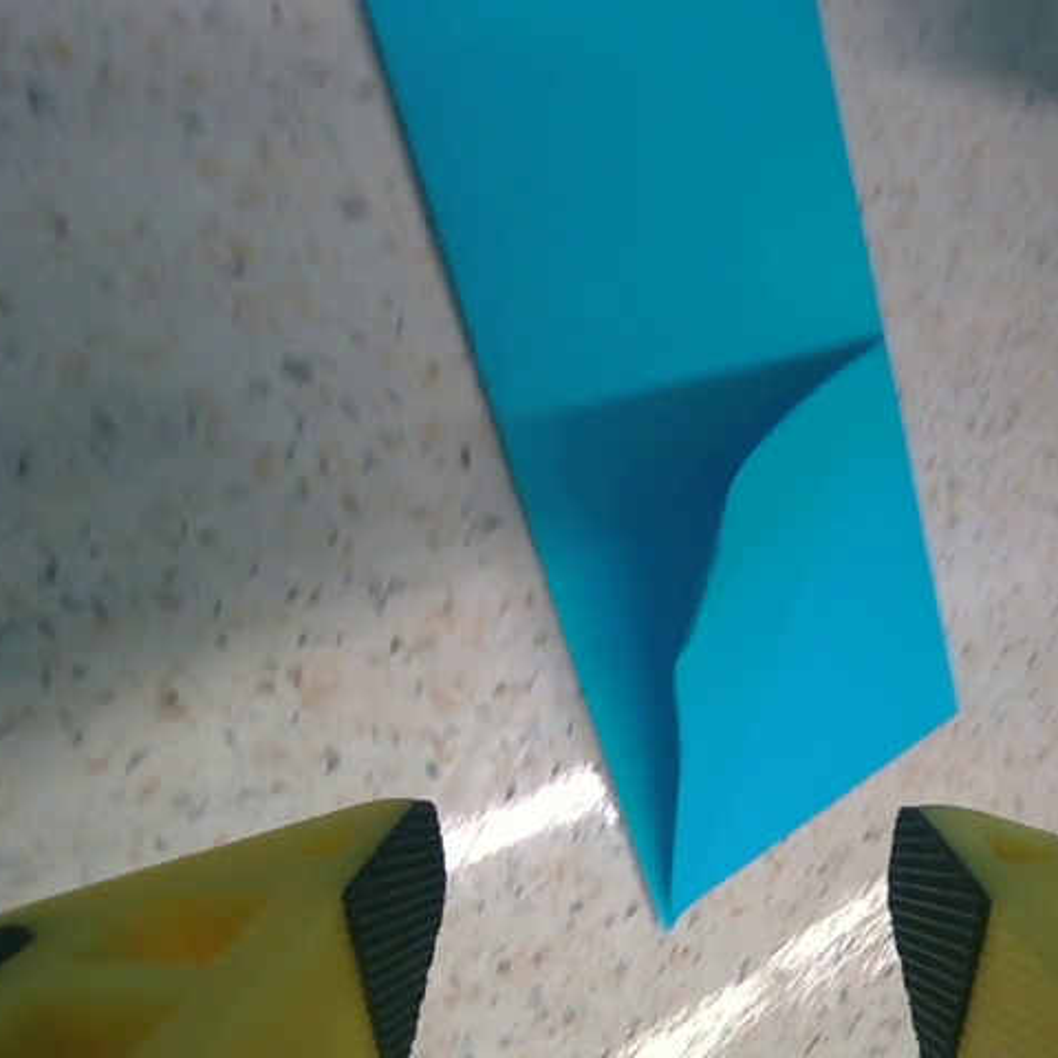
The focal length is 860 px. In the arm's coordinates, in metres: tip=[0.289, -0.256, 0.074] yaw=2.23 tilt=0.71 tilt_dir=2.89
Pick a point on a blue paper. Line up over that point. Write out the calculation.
Blue paper: at (633, 166)
Spot straight below the gripper: (458, 708)
Offset right in the image ~ 0.033 m
Offset up in the image ~ 0.097 m
Image right, in the arm's axes = (cos(yaw), sin(yaw)) = (cos(2.23), sin(2.23)) = (-0.612, 0.790)
Image up, in the arm's axes = (-sin(yaw), cos(yaw)) = (-0.790, -0.612)
Move = offset right * image right + offset up * image up = 0.033 * (-0.612, 0.790) + 0.097 * (-0.790, -0.612) = (-0.097, -0.033) m
Goal = tip + move = (0.289, -0.256) + (-0.097, -0.033) = (0.192, -0.289) m
Length of the move = sqrt((-0.097)**2 + (-0.033)**2) = 0.102 m
Lined up before the move (within 0.02 m)? 0.102 >= 0.02, so no
